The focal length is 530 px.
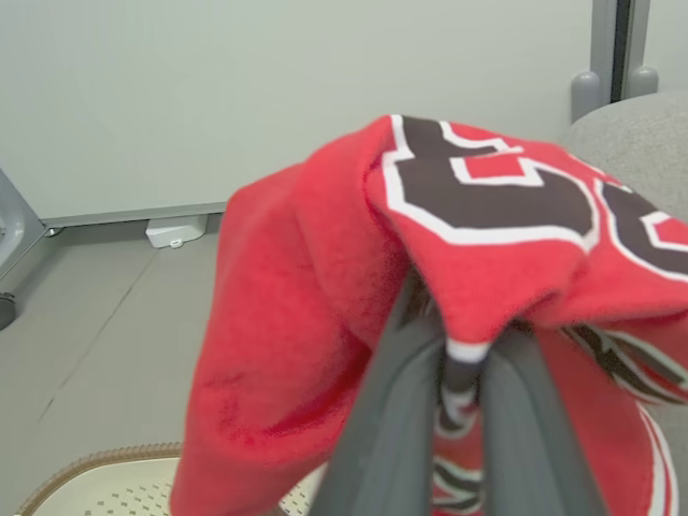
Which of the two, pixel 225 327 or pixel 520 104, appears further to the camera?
pixel 520 104

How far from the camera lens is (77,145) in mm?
893

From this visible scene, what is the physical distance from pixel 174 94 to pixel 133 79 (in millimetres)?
56

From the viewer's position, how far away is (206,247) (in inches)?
38.15

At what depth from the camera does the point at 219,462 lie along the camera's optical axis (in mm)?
111

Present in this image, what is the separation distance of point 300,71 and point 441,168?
0.688 meters

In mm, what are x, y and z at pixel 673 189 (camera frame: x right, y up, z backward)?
(197, 40, -283)

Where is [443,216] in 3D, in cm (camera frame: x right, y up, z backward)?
(1.5, 0.6, -7.7)

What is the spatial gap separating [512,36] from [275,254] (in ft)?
2.100

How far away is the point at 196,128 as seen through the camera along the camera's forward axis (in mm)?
829

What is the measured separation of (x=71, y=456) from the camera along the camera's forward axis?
720 mm

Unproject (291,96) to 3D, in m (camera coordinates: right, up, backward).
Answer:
(-0.072, 0.227, -0.758)

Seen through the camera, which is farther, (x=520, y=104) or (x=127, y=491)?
(x=520, y=104)

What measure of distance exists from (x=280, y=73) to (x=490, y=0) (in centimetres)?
30.0

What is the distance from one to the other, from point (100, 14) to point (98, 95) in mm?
125

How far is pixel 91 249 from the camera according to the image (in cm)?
105.5

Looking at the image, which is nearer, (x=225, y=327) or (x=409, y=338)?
(x=409, y=338)

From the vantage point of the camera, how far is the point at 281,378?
0.345 ft

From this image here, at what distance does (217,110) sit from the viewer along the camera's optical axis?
797 millimetres

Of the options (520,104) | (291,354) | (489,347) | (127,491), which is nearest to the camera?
(489,347)

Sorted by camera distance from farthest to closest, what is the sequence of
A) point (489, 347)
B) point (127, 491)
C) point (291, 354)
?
point (127, 491)
point (291, 354)
point (489, 347)

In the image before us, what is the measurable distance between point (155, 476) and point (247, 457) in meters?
0.463

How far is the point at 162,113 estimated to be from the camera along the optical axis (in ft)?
2.695
